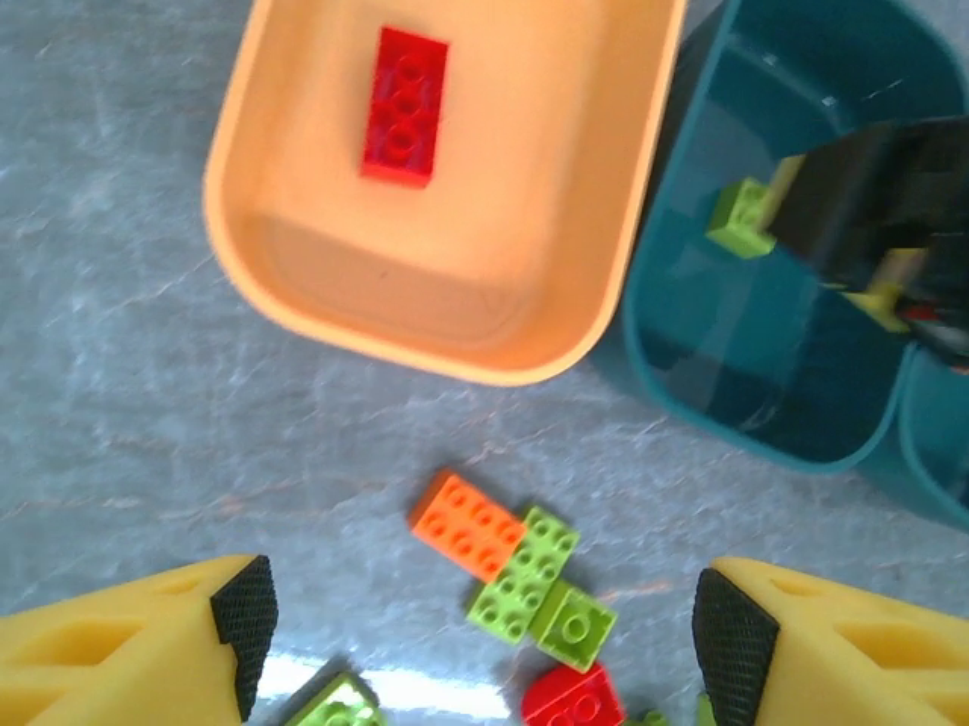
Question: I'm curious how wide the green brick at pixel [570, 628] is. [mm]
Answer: 36 mm

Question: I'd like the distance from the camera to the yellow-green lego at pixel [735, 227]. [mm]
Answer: 322 mm

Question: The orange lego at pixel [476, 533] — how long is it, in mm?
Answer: 51 mm

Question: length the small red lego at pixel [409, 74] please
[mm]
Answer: 65 mm

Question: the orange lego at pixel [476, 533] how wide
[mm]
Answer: 33 mm

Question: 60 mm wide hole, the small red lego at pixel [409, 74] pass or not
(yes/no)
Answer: yes

